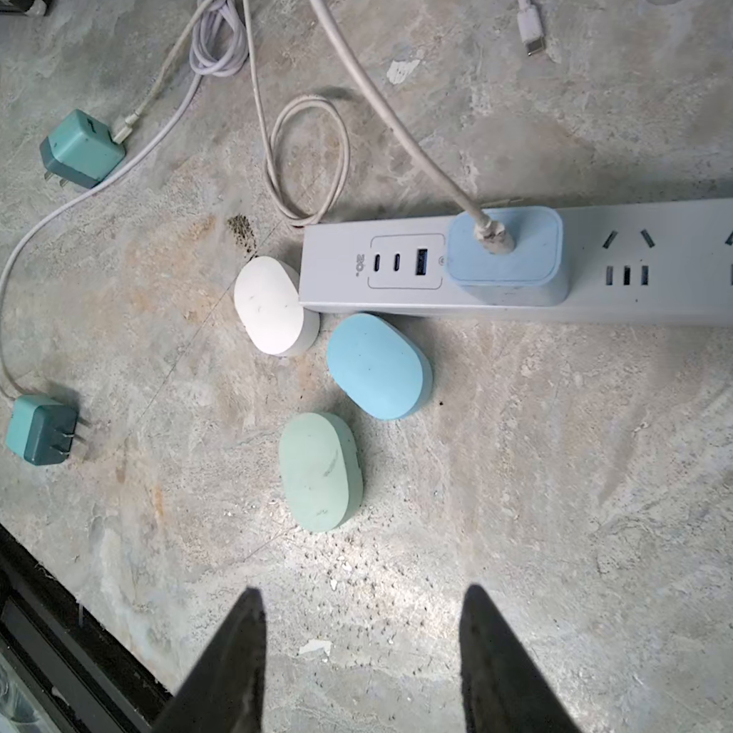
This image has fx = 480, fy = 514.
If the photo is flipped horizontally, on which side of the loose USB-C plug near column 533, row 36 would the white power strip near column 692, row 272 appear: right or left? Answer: left
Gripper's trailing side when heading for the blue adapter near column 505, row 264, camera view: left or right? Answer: left
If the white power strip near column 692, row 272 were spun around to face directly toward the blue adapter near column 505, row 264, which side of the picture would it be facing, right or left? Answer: left
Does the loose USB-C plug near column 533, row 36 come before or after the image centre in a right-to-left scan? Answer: before
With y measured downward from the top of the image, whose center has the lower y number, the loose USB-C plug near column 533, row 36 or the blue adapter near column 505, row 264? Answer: the loose USB-C plug
